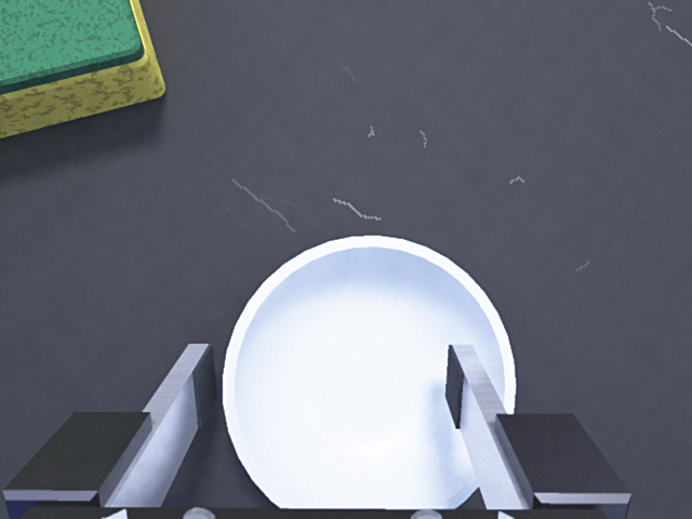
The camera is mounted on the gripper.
Give me the depth of the bowl @ [359, 377]. I need it in cm. 16.0
Give me the depth of point [37, 64]. I need it in cm. 13.5
Give me the depth of point [292, 60]. I need it in cm. 17.5
Give me the depth of point [384, 191]. I need it in cm. 17.3
Give me the depth of point [60, 240]. I need it in cm. 16.0
Give me the depth of point [463, 493]. I need it in cm. 13.8
Could you tell me how far apart point [60, 240] and the bowl @ [359, 377] really are, in cm? 10.5
What's the z-distance of point [103, 78] from the camera, in cm? 14.6
